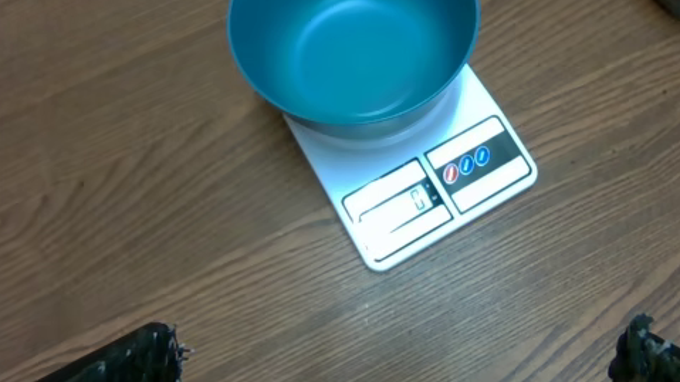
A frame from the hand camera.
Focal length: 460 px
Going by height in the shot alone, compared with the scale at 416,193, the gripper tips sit lower.
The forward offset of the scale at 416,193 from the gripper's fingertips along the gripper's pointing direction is 9.5 inches.
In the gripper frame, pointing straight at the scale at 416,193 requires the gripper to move down.
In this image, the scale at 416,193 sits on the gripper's right.
